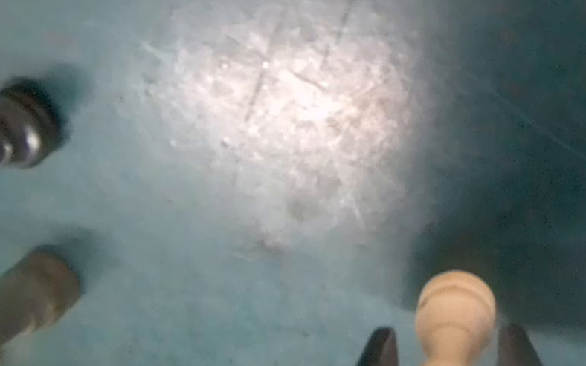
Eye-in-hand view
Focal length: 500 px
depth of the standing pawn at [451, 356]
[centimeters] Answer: 8.9cm.
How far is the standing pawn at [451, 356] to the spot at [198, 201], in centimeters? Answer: 6.0cm.
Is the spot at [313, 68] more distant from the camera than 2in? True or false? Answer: True.
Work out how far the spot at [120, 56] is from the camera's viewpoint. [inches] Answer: 4.2in.
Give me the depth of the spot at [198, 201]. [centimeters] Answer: 11.9cm.
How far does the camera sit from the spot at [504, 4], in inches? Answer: 2.9in.
